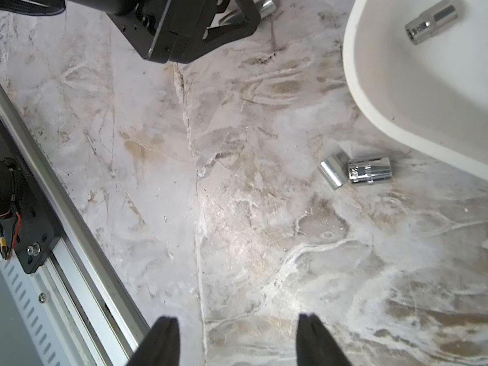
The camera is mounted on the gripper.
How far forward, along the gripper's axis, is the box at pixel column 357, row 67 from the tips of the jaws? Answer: Approx. 101 millimeters.
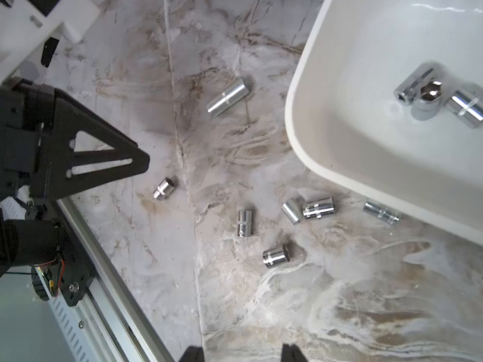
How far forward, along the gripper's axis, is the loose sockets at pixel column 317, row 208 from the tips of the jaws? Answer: Approx. 134 millimeters.
